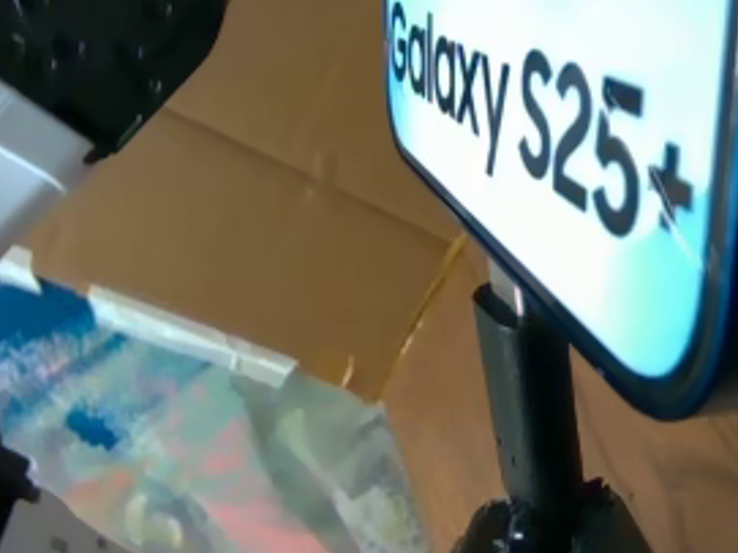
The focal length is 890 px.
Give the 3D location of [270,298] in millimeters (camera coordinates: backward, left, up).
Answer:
(-1019, 103, -23)

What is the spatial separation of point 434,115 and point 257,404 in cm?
102.3

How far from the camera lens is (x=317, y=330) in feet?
3.41

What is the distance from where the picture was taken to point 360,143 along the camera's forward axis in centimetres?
95.8

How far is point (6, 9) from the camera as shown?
0.23 metres

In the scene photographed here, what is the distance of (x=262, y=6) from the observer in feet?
2.94

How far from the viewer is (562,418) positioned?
0.09m

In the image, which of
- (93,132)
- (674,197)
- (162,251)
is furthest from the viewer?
(162,251)

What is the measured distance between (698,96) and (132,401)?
3.516ft

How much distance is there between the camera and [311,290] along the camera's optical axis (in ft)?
3.34

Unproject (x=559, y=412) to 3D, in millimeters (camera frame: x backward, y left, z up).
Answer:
(-85, -19, -13)

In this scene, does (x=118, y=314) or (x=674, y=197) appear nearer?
(x=674, y=197)

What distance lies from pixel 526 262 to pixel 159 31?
19.0 centimetres

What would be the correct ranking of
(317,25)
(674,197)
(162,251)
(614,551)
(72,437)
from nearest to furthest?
(674,197) < (614,551) < (317,25) < (162,251) < (72,437)

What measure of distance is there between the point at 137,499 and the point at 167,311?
243mm

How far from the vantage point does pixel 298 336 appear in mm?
1042

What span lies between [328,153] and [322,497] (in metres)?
0.44

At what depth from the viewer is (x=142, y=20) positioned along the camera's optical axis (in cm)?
23.0

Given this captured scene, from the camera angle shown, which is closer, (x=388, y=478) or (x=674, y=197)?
(x=674, y=197)

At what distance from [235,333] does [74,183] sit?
30.94 inches

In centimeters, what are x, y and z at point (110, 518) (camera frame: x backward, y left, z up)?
(-110.4, 29.2, -28.0)

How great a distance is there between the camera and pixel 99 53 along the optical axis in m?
0.23

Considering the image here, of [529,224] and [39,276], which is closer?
[529,224]
